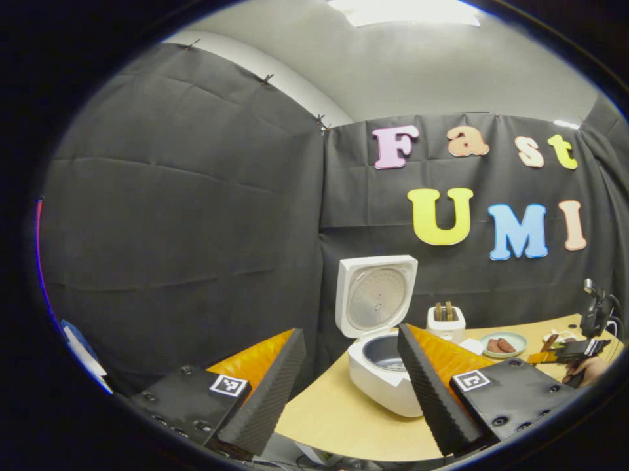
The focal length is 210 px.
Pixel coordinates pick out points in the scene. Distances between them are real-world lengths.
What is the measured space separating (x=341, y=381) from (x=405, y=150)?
1.36 meters

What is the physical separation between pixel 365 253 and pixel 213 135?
1.00 m

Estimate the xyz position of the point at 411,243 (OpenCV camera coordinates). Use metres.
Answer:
(0.501, 0.044, 0.998)

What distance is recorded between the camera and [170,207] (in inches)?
22.42

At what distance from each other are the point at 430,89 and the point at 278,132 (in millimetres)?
2352

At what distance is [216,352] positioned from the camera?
642mm

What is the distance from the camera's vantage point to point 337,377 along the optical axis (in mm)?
519

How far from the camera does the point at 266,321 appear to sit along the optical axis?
2.945ft

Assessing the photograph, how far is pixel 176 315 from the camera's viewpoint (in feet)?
1.81

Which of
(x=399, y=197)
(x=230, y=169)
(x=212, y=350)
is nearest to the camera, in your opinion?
(x=212, y=350)

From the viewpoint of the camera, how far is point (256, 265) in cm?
90.0

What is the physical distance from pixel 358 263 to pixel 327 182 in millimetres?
1006

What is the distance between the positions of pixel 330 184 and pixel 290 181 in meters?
0.33

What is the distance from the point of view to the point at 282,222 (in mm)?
1057

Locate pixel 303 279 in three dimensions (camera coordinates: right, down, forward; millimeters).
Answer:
(-66, 284, 1165)

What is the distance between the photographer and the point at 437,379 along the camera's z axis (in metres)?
0.06

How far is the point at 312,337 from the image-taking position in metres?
1.15

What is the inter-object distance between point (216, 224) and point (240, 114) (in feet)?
1.96

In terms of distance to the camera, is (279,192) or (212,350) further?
(279,192)

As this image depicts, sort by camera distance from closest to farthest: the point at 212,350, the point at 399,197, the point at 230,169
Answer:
1. the point at 212,350
2. the point at 230,169
3. the point at 399,197

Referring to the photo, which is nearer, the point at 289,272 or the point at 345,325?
the point at 345,325

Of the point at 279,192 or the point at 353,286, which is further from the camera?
the point at 279,192

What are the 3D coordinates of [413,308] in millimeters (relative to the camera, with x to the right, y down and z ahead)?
(507, 439, 943)
